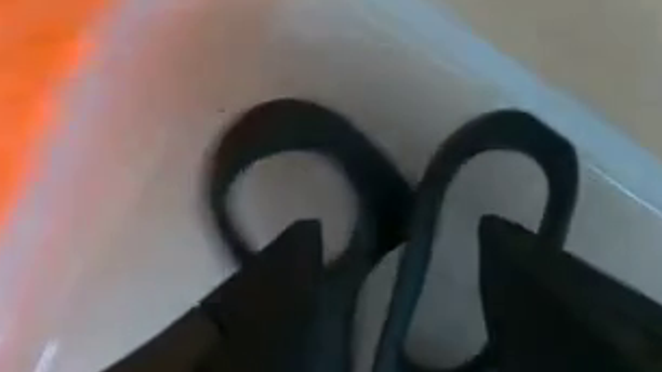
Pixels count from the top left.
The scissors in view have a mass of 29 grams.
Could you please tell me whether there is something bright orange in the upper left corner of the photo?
Yes, there is a bright orange area in the upper left corner.
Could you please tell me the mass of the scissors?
The scissors have a mass of 29 grams.
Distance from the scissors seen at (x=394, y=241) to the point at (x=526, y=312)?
Approx. 2.0 in.
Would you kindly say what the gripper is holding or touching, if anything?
The gripper's dark fingers overlap the handles of the scissors, but it isn't clear whether they are touching them.
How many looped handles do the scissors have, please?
Two looped handles.
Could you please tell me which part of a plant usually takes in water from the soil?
The roots usually take in water from the soil.
